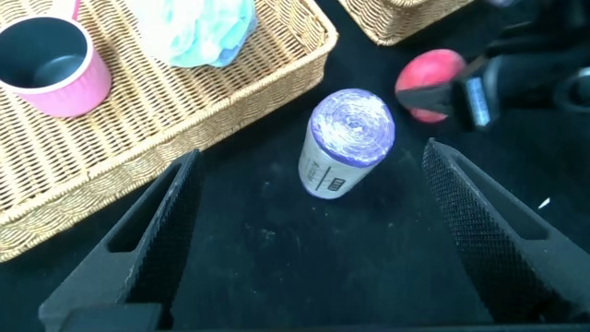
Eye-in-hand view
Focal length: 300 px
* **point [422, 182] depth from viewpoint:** 13.3 inches
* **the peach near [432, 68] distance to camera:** 11.5 inches
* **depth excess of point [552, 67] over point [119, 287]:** 5.9 inches
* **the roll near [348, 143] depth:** 8.6 inches
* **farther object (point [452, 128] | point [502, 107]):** point [452, 128]
